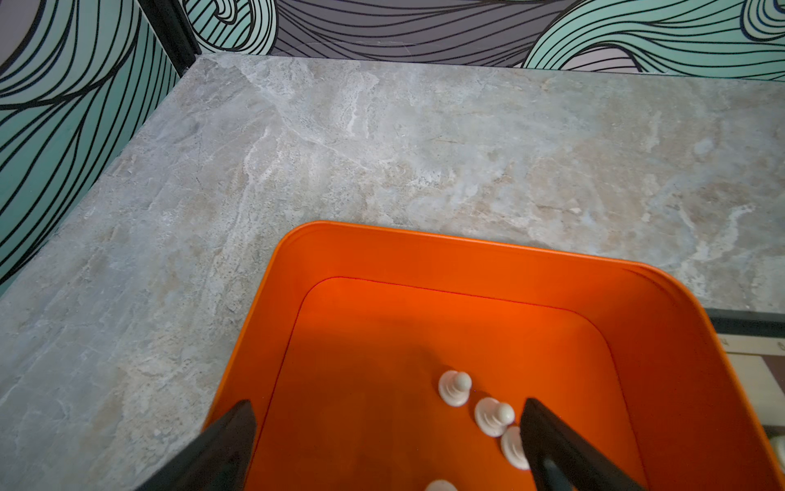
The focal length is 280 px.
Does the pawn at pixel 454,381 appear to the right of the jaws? yes
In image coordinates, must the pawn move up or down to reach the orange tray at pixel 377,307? up
